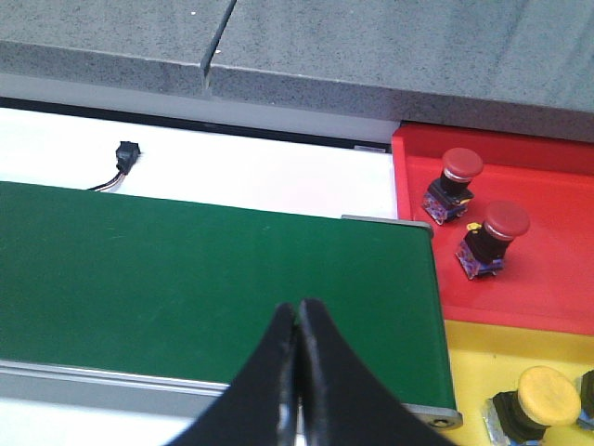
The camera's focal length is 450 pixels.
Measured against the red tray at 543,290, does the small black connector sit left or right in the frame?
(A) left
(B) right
(A)
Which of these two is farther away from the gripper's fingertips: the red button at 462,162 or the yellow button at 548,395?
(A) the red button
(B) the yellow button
(A)
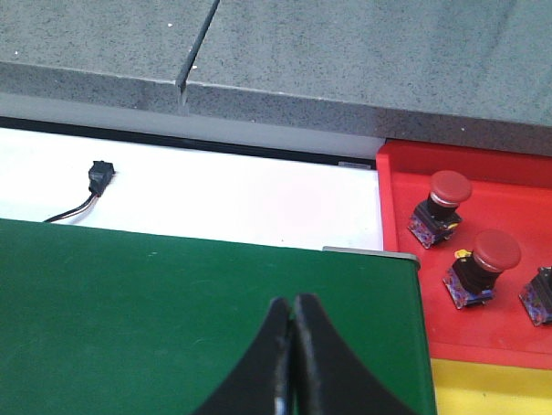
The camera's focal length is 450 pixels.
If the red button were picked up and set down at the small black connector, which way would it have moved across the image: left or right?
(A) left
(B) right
(A)
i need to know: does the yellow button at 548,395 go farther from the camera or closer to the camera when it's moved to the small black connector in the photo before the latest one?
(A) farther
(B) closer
(A)
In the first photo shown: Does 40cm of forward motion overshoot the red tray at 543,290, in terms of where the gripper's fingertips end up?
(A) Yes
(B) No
(A)
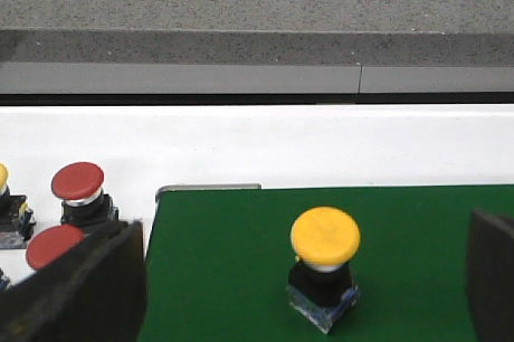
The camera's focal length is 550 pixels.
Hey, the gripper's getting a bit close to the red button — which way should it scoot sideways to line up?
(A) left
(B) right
(A)
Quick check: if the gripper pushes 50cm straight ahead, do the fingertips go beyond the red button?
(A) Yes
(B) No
(A)
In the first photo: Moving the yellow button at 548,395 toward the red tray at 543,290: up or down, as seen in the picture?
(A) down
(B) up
(B)
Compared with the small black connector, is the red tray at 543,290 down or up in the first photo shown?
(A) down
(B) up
(A)
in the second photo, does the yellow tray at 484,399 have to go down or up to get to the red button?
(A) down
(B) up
(B)
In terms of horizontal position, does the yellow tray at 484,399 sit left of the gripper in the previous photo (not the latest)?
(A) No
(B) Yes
(A)
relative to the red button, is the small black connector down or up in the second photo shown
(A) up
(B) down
(A)
